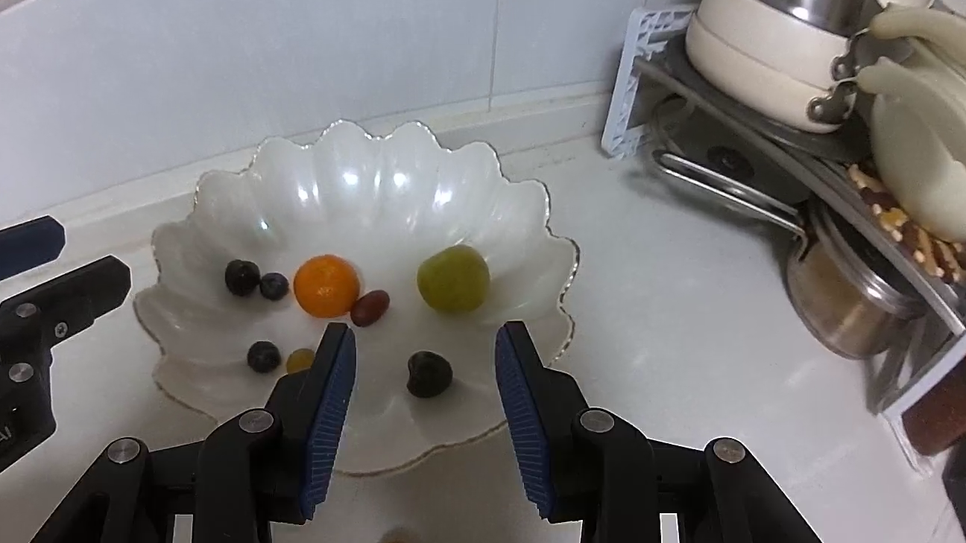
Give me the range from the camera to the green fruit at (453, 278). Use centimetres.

It's about 29 cm away.

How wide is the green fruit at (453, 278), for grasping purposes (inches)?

Close to 2 in.

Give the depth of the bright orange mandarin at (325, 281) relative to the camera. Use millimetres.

Maybe 297 mm.

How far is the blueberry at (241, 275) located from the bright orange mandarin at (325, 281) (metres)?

Around 0.07 m, point to point.

